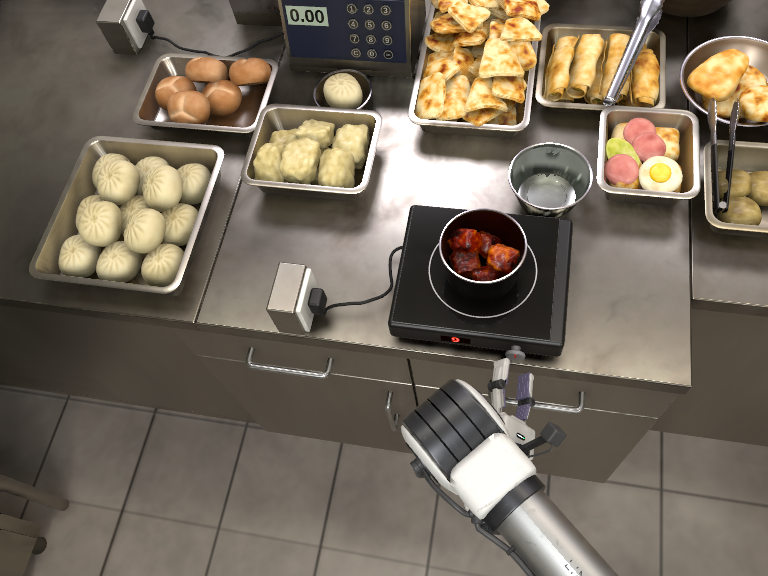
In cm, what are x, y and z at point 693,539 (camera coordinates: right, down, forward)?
(81.6, 66.3, 184.4)

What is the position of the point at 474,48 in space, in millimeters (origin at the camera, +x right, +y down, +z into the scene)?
(185, -490, 1430)

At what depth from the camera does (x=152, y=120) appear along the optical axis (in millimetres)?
1499

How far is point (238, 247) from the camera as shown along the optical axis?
4.386 feet

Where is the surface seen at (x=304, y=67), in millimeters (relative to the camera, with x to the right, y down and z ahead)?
(-172, -476, 1510)

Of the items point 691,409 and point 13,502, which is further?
point 13,502

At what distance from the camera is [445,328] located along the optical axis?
114.6 cm

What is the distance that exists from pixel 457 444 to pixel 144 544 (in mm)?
1590

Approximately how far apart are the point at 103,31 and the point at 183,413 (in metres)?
1.130

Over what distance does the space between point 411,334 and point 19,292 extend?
766 mm

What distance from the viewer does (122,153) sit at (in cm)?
143.2

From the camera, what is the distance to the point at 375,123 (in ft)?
4.472

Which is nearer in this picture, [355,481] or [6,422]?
[355,481]

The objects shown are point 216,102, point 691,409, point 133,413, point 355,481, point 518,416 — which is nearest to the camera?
point 518,416

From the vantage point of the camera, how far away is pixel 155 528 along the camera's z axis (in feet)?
6.573

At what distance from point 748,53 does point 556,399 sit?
0.789 meters

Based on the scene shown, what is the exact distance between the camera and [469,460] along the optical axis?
2.310 ft

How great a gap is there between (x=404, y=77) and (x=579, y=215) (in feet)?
1.594

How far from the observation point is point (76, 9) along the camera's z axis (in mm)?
1702

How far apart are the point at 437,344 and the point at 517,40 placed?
0.633m

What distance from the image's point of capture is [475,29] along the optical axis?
1.406 meters

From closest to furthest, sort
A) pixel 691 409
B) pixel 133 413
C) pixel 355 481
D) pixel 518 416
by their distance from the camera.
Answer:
pixel 518 416, pixel 691 409, pixel 355 481, pixel 133 413

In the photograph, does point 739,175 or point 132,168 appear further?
point 132,168
